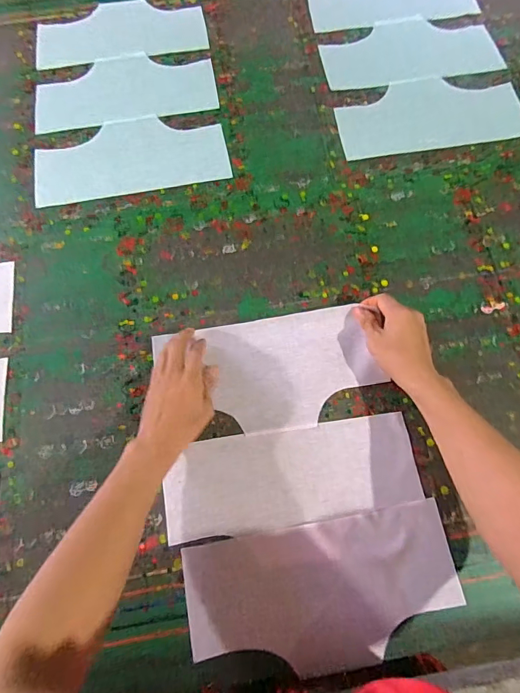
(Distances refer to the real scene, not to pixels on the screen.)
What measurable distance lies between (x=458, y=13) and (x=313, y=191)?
483mm

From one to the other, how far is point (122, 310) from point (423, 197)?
1.579 feet

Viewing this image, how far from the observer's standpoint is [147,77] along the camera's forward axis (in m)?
0.764

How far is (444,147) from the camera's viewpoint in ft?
2.281

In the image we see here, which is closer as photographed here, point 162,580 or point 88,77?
point 162,580

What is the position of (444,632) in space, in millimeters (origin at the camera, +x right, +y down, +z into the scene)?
(203, 315, 471)

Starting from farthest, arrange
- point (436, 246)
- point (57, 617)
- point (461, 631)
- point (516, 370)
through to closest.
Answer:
point (436, 246) > point (516, 370) > point (461, 631) > point (57, 617)

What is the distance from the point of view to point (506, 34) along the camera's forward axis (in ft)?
2.487

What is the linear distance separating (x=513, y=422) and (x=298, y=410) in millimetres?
269

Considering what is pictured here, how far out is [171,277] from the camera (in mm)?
619

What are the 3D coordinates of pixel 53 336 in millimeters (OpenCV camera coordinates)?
(-285, -13, 592)

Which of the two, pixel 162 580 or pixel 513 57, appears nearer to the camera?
pixel 162 580

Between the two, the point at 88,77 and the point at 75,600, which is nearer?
the point at 75,600

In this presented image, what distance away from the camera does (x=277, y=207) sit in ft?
2.153

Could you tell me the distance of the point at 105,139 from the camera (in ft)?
2.360

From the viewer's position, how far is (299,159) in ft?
2.253

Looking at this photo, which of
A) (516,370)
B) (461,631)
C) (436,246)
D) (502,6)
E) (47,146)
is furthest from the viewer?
(502,6)

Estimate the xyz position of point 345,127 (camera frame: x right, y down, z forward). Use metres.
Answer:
(0.141, -0.361, 0.706)

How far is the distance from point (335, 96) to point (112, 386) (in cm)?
60.2

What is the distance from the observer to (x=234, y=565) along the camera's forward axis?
0.492 meters

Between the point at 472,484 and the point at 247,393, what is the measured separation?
0.273 meters

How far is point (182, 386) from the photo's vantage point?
1.646 feet

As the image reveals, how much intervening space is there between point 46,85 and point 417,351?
78.2 cm
